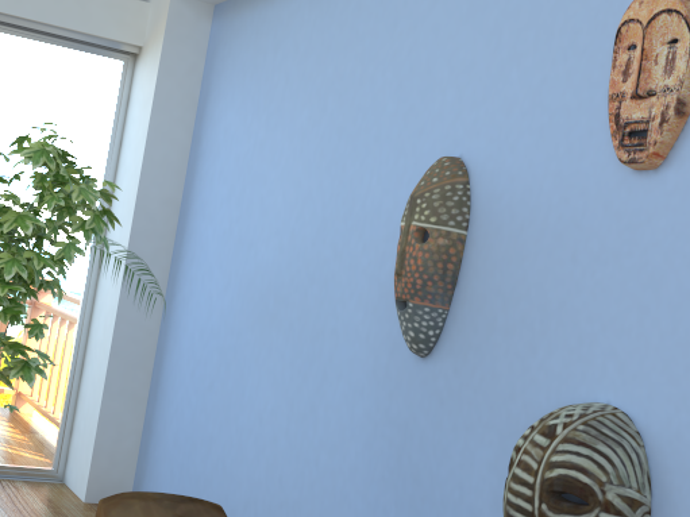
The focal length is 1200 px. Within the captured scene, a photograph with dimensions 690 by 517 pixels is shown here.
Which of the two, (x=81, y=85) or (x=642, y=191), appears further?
(x=81, y=85)

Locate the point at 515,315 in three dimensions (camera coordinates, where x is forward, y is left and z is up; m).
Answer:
(2.82, -0.40, -0.13)

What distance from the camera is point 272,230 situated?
4237 mm

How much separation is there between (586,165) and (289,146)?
173 centimetres

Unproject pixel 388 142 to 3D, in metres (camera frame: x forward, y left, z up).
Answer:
(3.54, -0.13, 0.34)

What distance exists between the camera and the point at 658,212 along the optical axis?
7.95ft

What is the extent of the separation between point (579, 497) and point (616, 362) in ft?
1.03

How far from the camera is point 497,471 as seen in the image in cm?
279

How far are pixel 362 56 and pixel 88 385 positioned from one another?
7.50 ft

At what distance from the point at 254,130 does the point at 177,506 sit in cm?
190

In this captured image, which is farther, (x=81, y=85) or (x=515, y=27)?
(x=81, y=85)

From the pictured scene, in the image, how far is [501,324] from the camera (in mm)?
2866

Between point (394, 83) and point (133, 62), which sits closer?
point (394, 83)

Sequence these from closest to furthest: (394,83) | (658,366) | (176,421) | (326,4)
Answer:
(658,366) < (394,83) < (326,4) < (176,421)

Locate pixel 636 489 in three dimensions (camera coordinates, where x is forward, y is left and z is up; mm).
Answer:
(2307, -562, -445)

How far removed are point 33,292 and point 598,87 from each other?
1.66 metres

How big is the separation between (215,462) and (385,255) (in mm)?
1329

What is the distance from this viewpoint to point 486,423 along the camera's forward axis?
2857 millimetres

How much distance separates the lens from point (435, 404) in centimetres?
308

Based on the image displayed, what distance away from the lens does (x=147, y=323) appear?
517cm

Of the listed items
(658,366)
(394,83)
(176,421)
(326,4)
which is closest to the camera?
(658,366)

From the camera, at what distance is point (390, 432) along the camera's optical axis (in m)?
3.26

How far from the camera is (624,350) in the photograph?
2.45 metres
